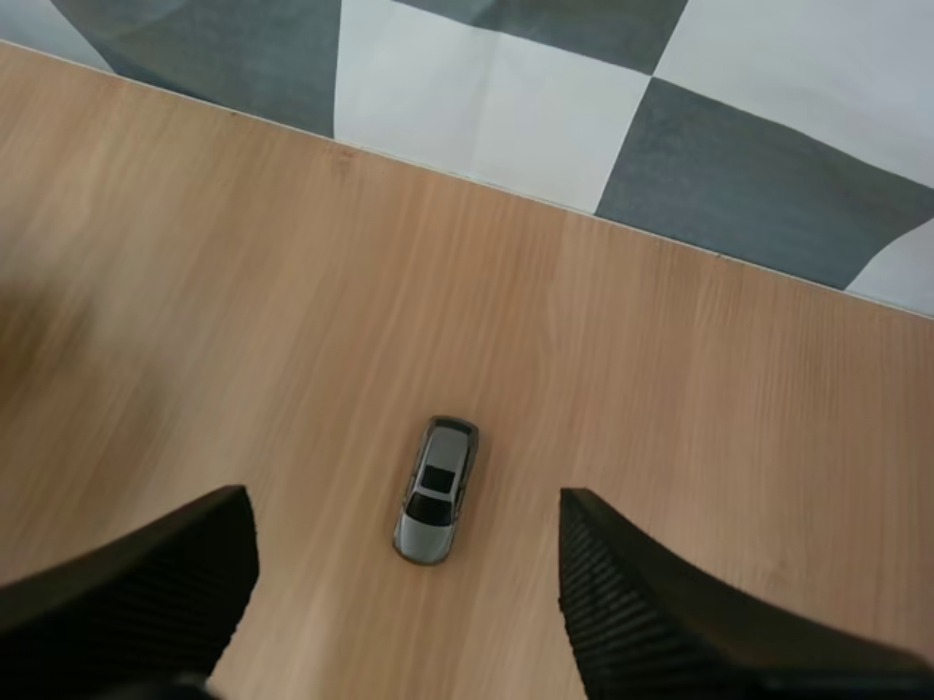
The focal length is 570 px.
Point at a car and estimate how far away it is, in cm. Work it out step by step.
Pixel: (432, 502)
Edges: (416, 561), (455, 419)
Apparent size = sqrt((455 - 416)^2 + (561 - 419)^2) = 147 px
Actual size: about 6.5 cm
Distance = focal length * actual size / apparent size = 570 * 6.5 / 147 = 25.2 cm
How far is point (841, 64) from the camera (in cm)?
23.3
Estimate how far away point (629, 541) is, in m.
0.088
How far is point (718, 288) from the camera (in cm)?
32.5
